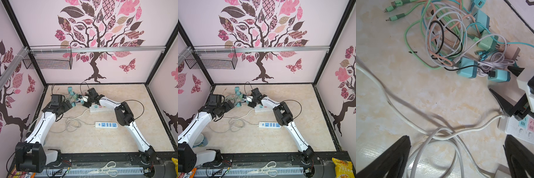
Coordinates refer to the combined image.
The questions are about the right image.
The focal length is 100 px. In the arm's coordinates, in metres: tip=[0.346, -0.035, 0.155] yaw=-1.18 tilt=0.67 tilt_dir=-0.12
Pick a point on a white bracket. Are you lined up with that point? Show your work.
White bracket: pixel (522, 77)
Going straight down, the gripper lands at: (432, 115)
Offset right in the image ≈ 0.132 m
Offset up in the image ≈ 0.070 m
Image right, in the arm's axes = (cos(yaw), sin(yaw)) = (cos(-1.18), sin(-1.18)) = (0.381, -0.925)
Image up, in the arm's axes = (-sin(yaw), cos(yaw)) = (0.925, 0.381)
Move = offset right × image right + offset up × image up = 0.132 × (0.381, -0.925) + 0.070 × (0.925, 0.381) = (0.115, -0.095) m
Goal = tip + move = (0.346, -0.035) + (0.115, -0.095) = (0.461, -0.130) m
Length of the move = √(0.115² + (-0.095)²) = 0.149 m
Lined up (within 0.02 m)? 0.149 ≥ 0.02, so no
